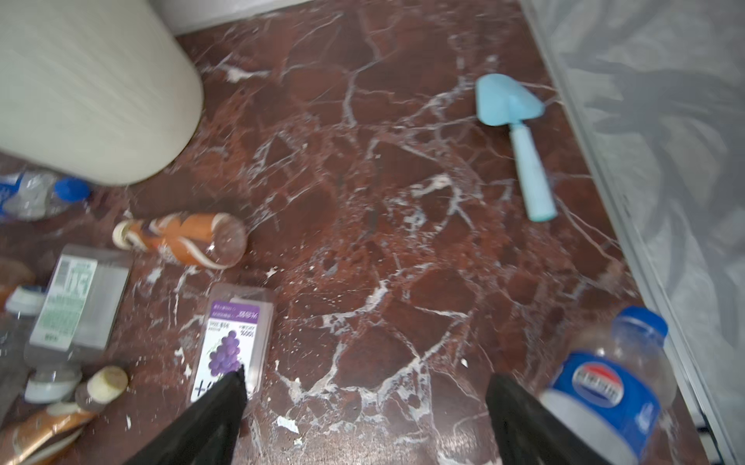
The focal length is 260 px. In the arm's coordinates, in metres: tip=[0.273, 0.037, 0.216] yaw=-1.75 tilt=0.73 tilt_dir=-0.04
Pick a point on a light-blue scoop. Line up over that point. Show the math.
Light-blue scoop: at (520, 140)
Where the gripper would land: (382, 331)
Gap right in the picture ≈ 0.165 m
Gap up in the picture ≈ 0.198 m
Picture right, in the arm's axes = (cos(yaw), sin(yaw)) = (cos(-1.75), sin(-1.75)) = (-0.178, -0.984)
Picture up, in the arm's axes = (-sin(yaw), cos(yaw)) = (0.984, -0.178)
Move = gap right * picture right + gap up * picture up = 0.165 * (-0.178, -0.984) + 0.198 * (0.984, -0.178) = (0.165, -0.198) m
New position = tip + move = (0.273, 0.037) + (0.165, -0.198) = (0.438, -0.161) m
Length of the move = sqrt(0.165^2 + (-0.198)^2) = 0.258 m
Lined up to begin with (within 0.02 m)? 0.258 >= 0.02, so no
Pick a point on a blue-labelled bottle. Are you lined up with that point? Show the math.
Blue-labelled bottle: at (608, 383)
Where the gripper would land: (382, 331)
Gap right in the picture ≈ 0.167 m
Gap up in the picture ≈ -0.027 m
Picture right, in the arm's axes = (cos(yaw), sin(yaw)) = (cos(-1.75), sin(-1.75)) = (-0.178, -0.984)
Picture up, in the arm's axes = (-sin(yaw), cos(yaw)) = (0.984, -0.178)
Move = gap right * picture right + gap up * picture up = 0.167 * (-0.178, -0.984) + (-0.027) * (0.984, -0.178) = (-0.056, -0.160) m
New position = tip + move = (0.273, 0.037) + (-0.056, -0.160) = (0.217, -0.123) m
Length of the move = sqrt((-0.056)^2 + (-0.160)^2) = 0.170 m
Lined up (within 0.02 m)? 0.170 >= 0.02, so no
